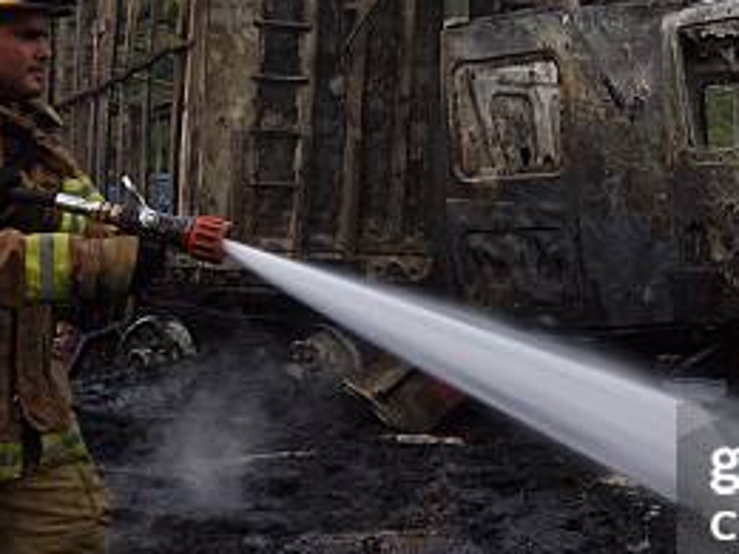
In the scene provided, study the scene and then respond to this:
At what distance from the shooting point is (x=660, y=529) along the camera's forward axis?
556cm

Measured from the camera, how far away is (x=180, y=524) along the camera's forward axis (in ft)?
19.4

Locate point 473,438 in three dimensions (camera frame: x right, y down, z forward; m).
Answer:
(0.56, 0.87, 7.35)

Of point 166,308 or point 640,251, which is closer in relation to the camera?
point 640,251

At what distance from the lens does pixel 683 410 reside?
571 cm

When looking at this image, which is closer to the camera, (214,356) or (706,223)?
(706,223)

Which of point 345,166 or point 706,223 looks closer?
point 706,223

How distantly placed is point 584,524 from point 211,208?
3.27 m

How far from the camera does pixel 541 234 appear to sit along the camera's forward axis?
21.0 ft

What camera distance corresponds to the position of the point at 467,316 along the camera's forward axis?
6.92 meters

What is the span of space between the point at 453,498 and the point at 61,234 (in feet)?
11.6

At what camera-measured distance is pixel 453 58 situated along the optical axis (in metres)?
6.82

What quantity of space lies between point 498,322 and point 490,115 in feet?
3.33

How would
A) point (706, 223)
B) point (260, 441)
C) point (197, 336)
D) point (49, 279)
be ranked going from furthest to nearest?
point (197, 336), point (260, 441), point (706, 223), point (49, 279)

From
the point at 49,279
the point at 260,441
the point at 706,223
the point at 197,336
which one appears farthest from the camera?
the point at 197,336

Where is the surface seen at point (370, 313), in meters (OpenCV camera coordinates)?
(0.01, 0.19, 7.10)

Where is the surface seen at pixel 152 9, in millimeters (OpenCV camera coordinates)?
(-1401, -1740, 9156)

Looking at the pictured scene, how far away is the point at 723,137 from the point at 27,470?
12.3 feet

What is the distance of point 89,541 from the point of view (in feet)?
10.1

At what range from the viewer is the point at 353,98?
8255mm

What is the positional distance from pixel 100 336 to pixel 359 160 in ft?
8.05

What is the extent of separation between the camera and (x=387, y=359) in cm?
754

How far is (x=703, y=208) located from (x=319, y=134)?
10.1 ft
